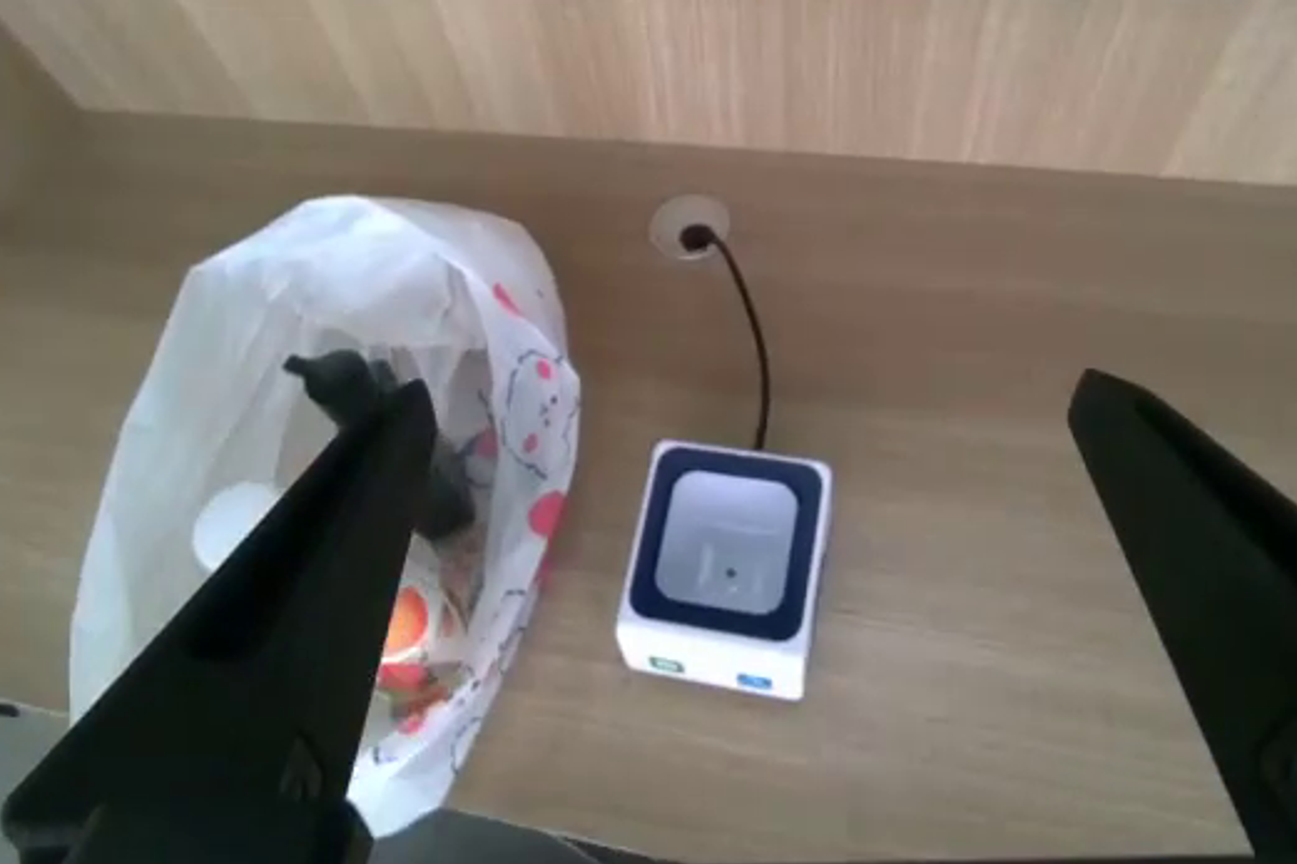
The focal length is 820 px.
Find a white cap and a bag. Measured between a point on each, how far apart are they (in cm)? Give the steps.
White cap: pixel (235, 509), depth ≈ 31.1 cm
Bag: pixel (397, 277), depth ≈ 50.1 cm
Difference across the image ≈ 12.8 cm
Depth difference = 50.1 - 31.1 = 19.0 cm
Distance = √(difference across the image² + depth difference²) = √(12.8² + 19.0²) = 22.9 cm
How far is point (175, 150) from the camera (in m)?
0.70
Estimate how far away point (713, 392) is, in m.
0.52
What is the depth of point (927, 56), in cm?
52.2
